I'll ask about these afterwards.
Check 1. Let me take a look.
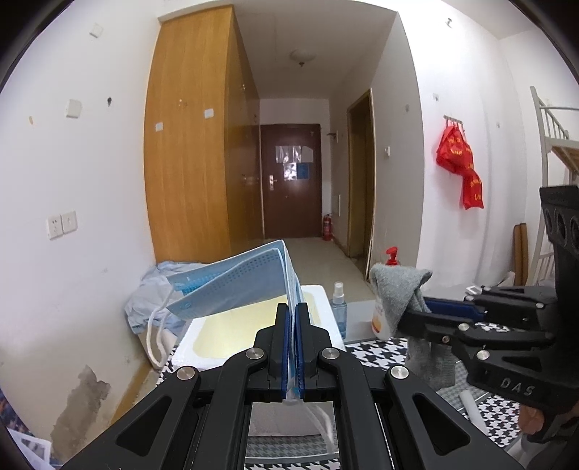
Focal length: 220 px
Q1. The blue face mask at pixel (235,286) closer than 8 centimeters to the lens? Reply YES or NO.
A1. NO.

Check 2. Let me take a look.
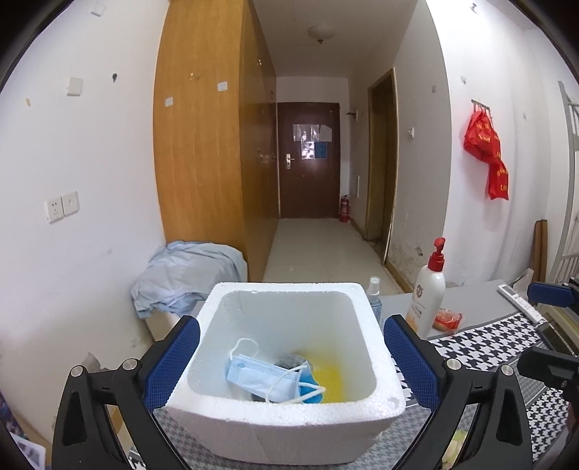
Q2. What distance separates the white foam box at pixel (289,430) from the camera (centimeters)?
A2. 11 centimeters.

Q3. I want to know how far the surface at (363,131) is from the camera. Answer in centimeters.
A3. 259 centimeters.

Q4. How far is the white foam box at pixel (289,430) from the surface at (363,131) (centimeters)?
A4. 318 centimeters.

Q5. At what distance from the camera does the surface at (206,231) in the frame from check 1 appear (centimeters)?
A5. 136 centimeters.

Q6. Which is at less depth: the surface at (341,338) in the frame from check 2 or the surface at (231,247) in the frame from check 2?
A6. The surface at (341,338) in the frame from check 2.

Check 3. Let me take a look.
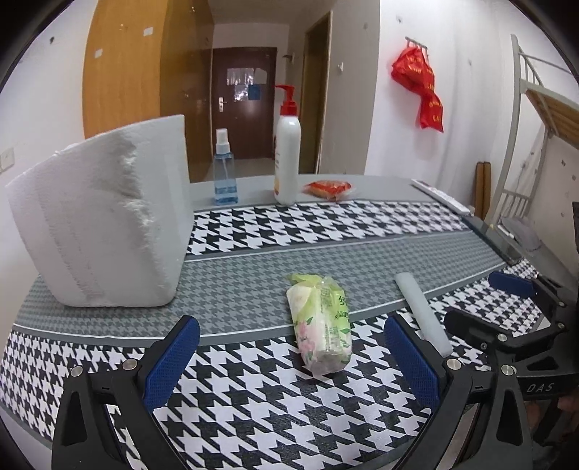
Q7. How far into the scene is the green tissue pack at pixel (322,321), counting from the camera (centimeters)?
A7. 15 centimeters.

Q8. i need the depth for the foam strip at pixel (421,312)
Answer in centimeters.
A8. 18 centimeters.

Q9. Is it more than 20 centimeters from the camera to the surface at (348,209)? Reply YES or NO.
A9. YES.

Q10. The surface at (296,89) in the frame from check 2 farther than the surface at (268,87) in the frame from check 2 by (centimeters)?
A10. 82 centimeters.

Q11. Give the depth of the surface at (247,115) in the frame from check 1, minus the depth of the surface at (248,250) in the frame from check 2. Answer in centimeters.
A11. 58 centimeters.

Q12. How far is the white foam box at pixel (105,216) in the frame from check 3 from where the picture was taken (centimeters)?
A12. 12 centimeters.

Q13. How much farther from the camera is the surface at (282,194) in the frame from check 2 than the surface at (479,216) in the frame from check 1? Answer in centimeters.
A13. 241 centimeters.

